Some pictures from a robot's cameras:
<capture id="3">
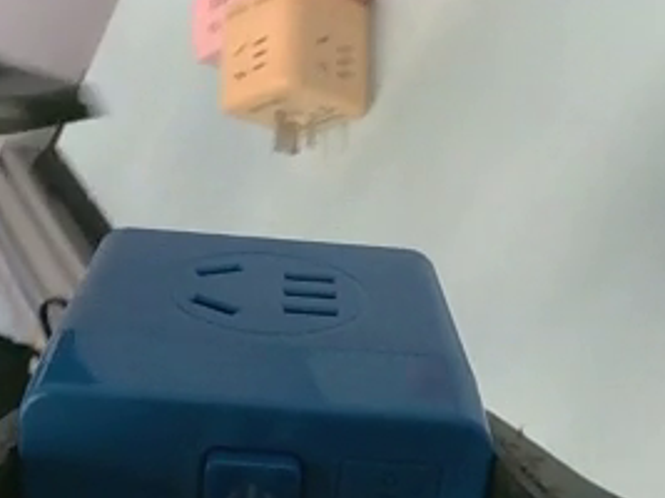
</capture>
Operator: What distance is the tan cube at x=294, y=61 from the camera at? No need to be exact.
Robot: I'd say 0.45 meters.
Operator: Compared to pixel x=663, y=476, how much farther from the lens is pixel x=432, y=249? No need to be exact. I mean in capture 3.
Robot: Just about 0.09 meters.
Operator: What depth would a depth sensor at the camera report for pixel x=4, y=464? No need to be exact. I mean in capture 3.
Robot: I'd estimate 0.11 meters.
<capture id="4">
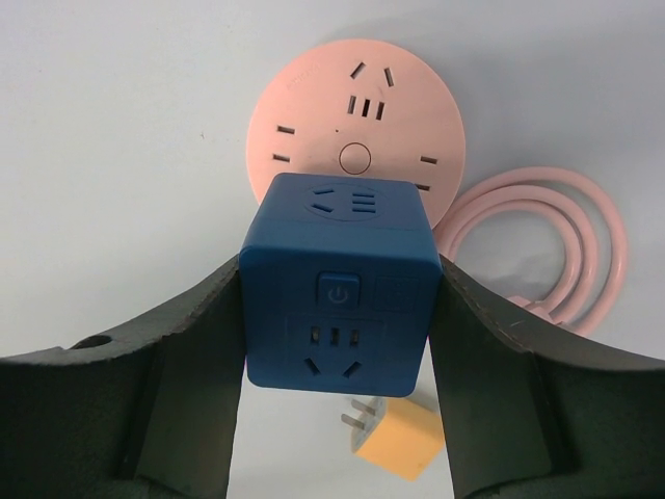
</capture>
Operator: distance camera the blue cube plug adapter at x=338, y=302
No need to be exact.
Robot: Roughly 0.12 meters from the viewpoint.
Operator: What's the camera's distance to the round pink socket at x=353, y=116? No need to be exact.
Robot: 0.18 meters.
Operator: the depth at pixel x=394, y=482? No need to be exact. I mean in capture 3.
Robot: The camera is 0.12 meters from pixel x=394, y=482.
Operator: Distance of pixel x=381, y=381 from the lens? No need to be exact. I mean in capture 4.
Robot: The depth is 0.14 meters.
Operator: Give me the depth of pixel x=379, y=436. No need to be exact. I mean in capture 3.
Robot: Approximately 0.12 meters.
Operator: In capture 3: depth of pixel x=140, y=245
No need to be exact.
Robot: 0.16 meters from the camera.
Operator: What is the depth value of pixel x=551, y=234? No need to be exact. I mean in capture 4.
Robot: Its depth is about 0.22 meters.
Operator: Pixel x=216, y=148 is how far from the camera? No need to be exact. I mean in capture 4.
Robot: About 0.21 meters from the camera.
